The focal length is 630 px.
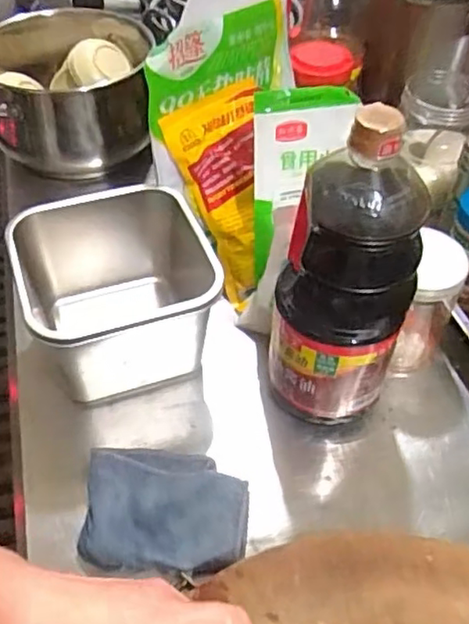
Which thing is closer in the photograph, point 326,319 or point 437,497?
point 326,319

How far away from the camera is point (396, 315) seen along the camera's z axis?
1.634 feet

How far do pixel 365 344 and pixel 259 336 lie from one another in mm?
173

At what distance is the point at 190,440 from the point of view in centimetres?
61.0

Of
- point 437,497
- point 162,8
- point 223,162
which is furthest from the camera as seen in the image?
point 162,8

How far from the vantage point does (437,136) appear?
0.709 m

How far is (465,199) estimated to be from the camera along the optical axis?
2.155 ft

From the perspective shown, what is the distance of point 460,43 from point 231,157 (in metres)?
0.324

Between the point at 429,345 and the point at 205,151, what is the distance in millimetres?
317

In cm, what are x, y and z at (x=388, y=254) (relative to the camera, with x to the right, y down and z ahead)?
(11.1, -4.2, 45.2)

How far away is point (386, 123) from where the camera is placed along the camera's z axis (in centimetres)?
41.4

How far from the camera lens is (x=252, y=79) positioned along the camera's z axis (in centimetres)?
69.8

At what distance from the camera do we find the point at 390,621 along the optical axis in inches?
16.41

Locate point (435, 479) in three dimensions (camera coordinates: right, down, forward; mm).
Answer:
(182, 152, 569)

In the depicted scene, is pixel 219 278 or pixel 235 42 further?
pixel 235 42

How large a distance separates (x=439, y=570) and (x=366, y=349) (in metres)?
0.172

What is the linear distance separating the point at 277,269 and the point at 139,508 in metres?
0.242

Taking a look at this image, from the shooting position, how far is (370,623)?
417 mm

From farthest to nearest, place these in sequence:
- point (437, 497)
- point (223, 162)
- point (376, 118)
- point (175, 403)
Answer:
point (223, 162), point (175, 403), point (437, 497), point (376, 118)

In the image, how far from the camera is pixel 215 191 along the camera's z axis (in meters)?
0.707

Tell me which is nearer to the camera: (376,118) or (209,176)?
(376,118)

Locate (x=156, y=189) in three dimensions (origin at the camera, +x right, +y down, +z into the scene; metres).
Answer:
(-0.080, -0.127, 0.646)

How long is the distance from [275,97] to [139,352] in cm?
27.9
